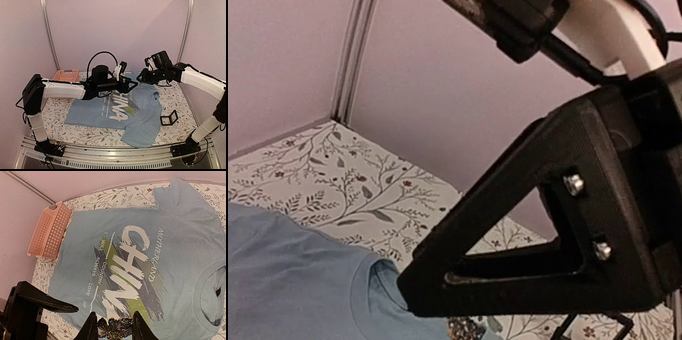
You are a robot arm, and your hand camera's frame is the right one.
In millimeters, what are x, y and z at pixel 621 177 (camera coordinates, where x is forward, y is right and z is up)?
(92, 43, -1)

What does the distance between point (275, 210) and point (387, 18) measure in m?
0.404

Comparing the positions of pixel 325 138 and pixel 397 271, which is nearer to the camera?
pixel 397 271

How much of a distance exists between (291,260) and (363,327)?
11.5 centimetres

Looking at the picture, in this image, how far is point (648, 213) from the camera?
9.3cm

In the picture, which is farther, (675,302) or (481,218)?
(675,302)

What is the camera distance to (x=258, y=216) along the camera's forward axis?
0.416 m

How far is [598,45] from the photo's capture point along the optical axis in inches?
4.94

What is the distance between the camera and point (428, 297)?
4.44 inches

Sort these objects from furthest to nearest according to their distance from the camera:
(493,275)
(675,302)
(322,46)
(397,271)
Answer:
(322,46) > (675,302) > (397,271) > (493,275)

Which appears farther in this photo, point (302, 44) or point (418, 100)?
point (418, 100)

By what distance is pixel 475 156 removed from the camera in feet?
2.174

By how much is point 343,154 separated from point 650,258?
0.578 meters

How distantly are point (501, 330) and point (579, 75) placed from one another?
349mm

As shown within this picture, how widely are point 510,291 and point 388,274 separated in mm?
330

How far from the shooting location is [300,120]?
66.7 cm

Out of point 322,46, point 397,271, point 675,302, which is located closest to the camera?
point 397,271

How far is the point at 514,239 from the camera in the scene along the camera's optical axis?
0.557 metres

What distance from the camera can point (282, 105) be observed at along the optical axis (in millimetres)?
604

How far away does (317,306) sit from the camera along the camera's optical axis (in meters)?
0.353

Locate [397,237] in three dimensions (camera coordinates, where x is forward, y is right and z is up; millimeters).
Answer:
(486, -76, -87)

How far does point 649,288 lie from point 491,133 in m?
0.550

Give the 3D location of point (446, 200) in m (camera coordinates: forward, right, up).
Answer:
(0.592, -0.014, -0.048)
